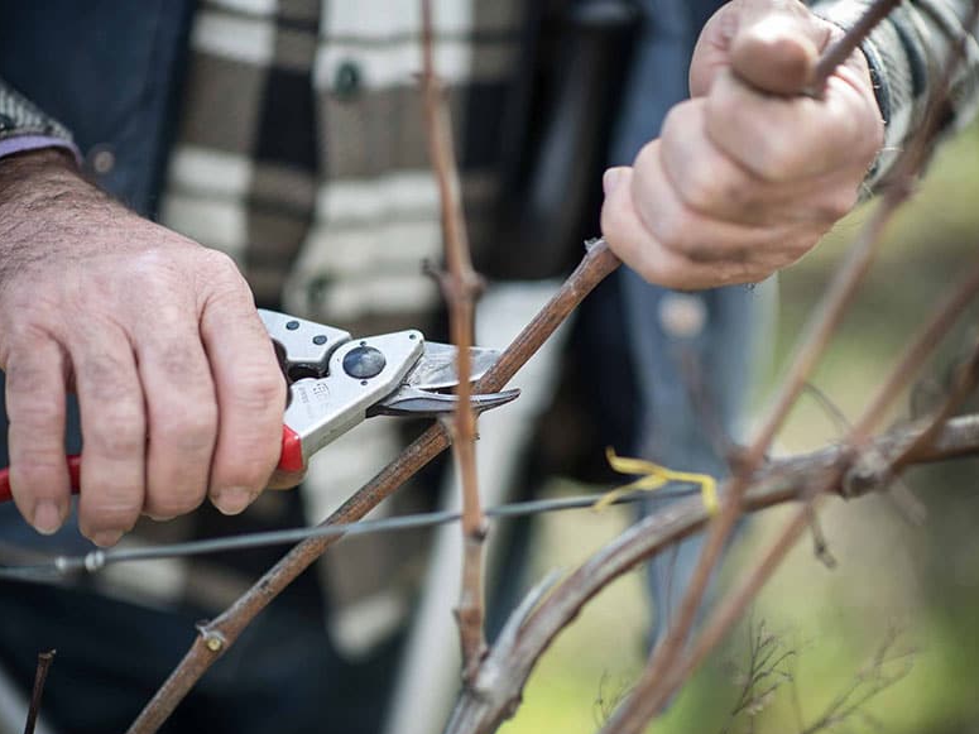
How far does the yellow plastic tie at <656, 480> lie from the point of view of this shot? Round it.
~46cm

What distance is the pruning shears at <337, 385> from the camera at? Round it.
~54cm

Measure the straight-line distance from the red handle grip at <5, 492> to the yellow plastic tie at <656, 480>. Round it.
~23cm

